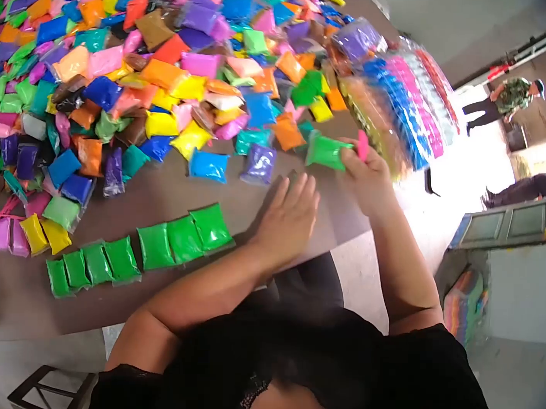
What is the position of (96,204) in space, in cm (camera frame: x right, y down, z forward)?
(-29.2, 0.0, 31.4)

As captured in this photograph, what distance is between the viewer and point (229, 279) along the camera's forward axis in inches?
12.96

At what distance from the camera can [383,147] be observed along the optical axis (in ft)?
1.605

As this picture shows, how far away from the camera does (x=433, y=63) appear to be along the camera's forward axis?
475mm

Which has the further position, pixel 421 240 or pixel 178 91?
pixel 421 240

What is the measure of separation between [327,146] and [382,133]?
229mm

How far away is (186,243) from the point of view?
352mm

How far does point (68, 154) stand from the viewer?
27.5cm

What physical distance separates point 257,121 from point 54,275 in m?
0.449

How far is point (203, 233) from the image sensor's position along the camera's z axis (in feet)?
1.193

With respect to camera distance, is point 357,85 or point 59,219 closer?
point 59,219

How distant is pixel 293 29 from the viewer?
42.2 centimetres

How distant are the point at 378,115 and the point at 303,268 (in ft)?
1.301

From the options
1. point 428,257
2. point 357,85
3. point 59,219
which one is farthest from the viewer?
point 428,257

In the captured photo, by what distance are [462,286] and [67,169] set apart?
233.1 centimetres

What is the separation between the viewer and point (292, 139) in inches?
16.46

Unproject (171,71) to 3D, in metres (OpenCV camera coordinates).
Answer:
(-0.156, -0.211, 0.307)

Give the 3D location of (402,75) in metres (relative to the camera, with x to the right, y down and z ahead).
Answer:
(0.310, -0.300, 0.436)

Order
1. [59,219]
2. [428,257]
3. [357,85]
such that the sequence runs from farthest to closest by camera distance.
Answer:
[428,257]
[357,85]
[59,219]

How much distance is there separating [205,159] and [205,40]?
0.208 meters

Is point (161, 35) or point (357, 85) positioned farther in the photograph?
point (357, 85)

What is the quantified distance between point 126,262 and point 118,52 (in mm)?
343

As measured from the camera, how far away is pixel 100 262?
0.958 feet
